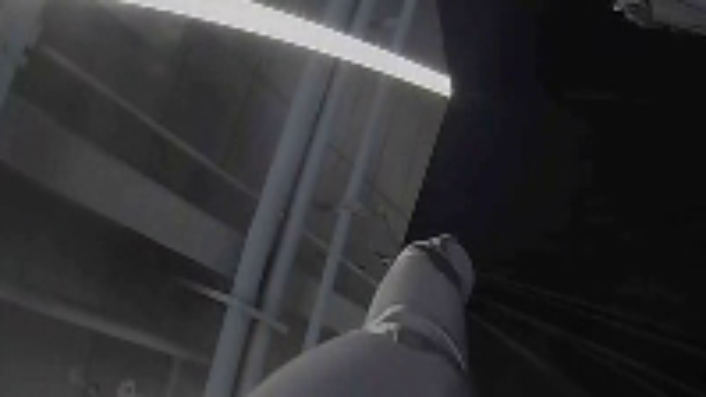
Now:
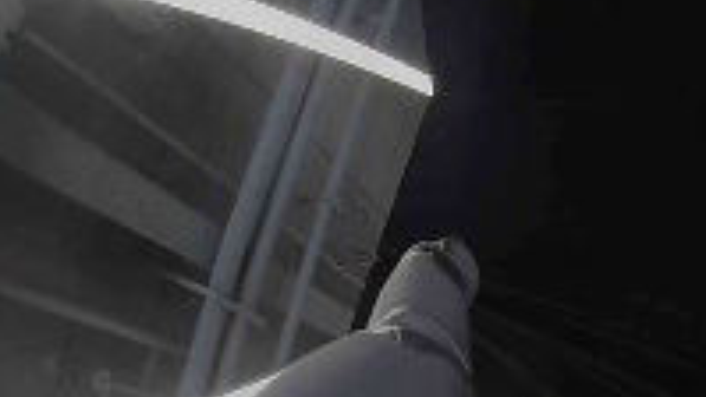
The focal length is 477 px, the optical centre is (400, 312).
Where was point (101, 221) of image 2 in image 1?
[122, 233]
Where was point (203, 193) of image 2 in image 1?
[224, 201]
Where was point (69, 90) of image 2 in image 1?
[87, 104]
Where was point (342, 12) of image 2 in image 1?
[357, 16]
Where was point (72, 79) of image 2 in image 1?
[91, 93]
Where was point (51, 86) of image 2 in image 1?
[69, 101]
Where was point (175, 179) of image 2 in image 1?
[195, 188]
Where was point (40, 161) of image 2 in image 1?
[61, 175]
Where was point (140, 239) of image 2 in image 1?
[161, 249]
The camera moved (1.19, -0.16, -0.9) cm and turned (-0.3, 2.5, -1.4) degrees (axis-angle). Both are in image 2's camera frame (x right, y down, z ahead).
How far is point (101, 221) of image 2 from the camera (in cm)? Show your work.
In image 1: (122, 233)
Lens distortion: too large to triangulate
Depth ≈ 224.0 cm
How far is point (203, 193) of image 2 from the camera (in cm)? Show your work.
In image 1: (224, 201)
Lens distortion: too large to triangulate
Depth ≈ 271.6 cm
